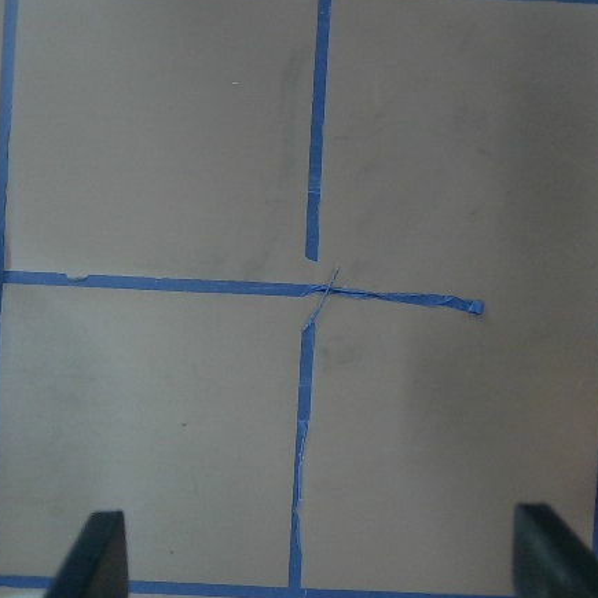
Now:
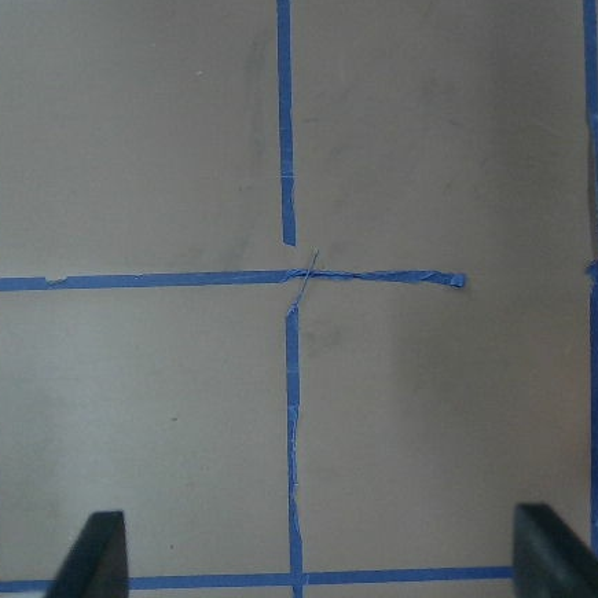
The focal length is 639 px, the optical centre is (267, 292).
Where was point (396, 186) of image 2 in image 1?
[422, 209]
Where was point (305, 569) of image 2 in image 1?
[303, 585]
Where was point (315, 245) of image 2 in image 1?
[337, 262]
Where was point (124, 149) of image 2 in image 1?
[155, 152]
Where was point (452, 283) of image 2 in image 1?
[471, 310]
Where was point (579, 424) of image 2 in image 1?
[586, 459]
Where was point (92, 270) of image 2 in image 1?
[114, 270]
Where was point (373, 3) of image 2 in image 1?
[412, 27]
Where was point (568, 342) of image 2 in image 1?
[581, 377]
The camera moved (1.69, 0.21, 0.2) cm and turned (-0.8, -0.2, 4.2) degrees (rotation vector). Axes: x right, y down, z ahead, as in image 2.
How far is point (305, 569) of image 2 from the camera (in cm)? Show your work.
Match in image 1: (303, 585)
Lens distortion: small
With the camera's turn undone = (303, 585) rotated by (0.8, 0.2, -4.2) degrees = (326, 571)
Shift in x = 326 - 305 = 21 px
Pixels from centre = 326 - 267 = 59 px
Depth = (focal length * move right - pixels from centre * move ahead) / shift = (639 * 1.69 - 59 * 0.2) / 21 = (1079.91 - 11.8) / 21 = 1068.11 / 21 = 50.9 cm
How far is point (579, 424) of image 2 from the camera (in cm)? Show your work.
Match in image 1: (586, 459)
Lens distortion: small
With the camera's turn undone = (586, 459) rotated by (0.8, 0.2, -4.2) degrees = (599, 426)
Shift in x = 599 - 579 = 20 px
Pixels from centre = 599 - 267 = 332 px
Depth = (focal length * move right - pixels from centre * move ahead) / shift = (639 * 1.69 - 332 * 0.2) / 20 = (1079.91 - 66.4) / 20 = 1013.51 / 20 = 50.7 cm
